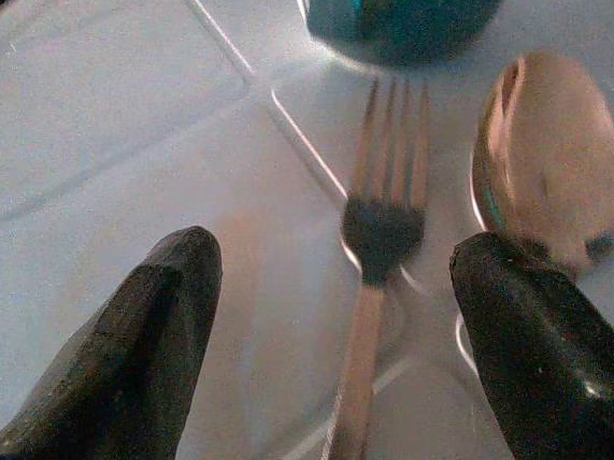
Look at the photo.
what depth is the spoon at x=551, y=161 at
No need to be exact.
11 centimeters.
what depth is pixel x=122, y=211 at
No need to be exact.
13 centimeters.
what depth is the fork at x=370, y=285 at
No need to be exact.
11 centimeters.
what depth is pixel x=229, y=286 at
No need to be exact.
11 centimeters.
what depth is pixel x=120, y=5 at
No need to be exact.
20 centimeters.
what depth is pixel x=542, y=349 at
No need to be exact.
7 centimeters.
ok so pixel x=434, y=153 and pixel x=577, y=27, which one is further away from the camera in this shot
Pixel x=577, y=27.
